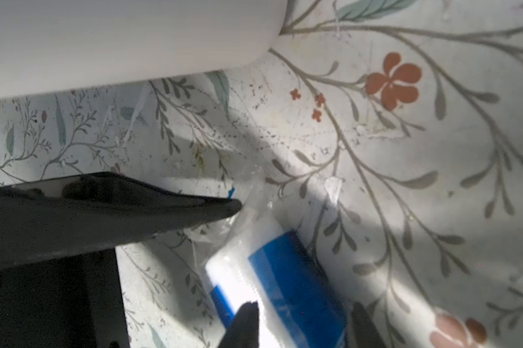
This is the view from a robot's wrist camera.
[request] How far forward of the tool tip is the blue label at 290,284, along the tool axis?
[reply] About 1.3cm
